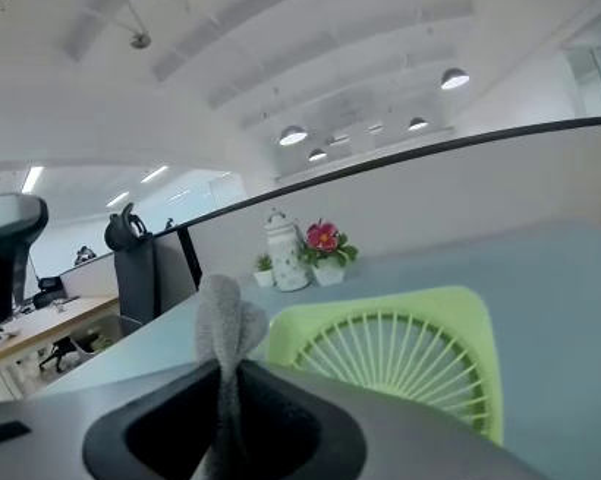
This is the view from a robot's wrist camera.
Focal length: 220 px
> Compute the depth of the spot at x=125, y=113 in camera coordinates.
The spot at x=125, y=113 sits 2.03m from the camera.
> Please identify which of the spot at x=132, y=150 and the spot at x=49, y=195 is nearest the camera.
Checking the spot at x=132, y=150 against the spot at x=49, y=195, the one with less depth is the spot at x=132, y=150.
> Can you measure the spot at x=118, y=299 to the spot at x=132, y=150?
The Euclidean distance from the spot at x=118, y=299 to the spot at x=132, y=150 measures 2.28m.
